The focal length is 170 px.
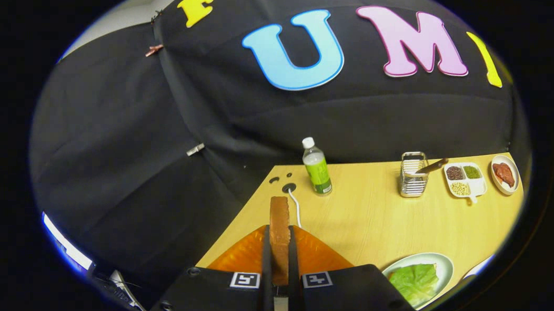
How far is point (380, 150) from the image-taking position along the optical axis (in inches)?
21.48

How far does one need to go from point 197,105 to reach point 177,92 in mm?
155

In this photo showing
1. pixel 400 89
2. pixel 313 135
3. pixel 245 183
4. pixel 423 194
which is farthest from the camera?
pixel 245 183

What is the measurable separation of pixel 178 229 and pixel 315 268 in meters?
0.869

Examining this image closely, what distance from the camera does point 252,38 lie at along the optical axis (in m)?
0.462

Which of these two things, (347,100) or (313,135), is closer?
(347,100)

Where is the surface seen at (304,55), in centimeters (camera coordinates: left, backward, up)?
(-8.4, -44.9, 36.1)

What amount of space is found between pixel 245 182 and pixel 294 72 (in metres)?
0.724

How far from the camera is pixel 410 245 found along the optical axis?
0.238 metres

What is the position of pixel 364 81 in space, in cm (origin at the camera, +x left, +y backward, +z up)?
(-26.0, -42.7, 25.9)

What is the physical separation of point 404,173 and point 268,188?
0.465 meters

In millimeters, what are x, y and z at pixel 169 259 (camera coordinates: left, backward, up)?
(558, -583, -601)

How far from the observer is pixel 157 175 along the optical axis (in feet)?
2.178

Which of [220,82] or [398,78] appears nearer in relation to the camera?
[398,78]

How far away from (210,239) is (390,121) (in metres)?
1.048

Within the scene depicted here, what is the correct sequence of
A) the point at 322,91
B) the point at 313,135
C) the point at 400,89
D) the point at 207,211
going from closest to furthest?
the point at 400,89
the point at 322,91
the point at 313,135
the point at 207,211

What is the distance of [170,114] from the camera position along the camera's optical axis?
0.744m

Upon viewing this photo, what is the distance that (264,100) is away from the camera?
2.055 feet

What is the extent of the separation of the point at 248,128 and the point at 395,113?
23.54 inches

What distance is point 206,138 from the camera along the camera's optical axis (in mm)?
856

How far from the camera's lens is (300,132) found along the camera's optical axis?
65.6 cm

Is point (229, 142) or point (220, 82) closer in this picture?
point (220, 82)

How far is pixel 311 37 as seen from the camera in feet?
1.291
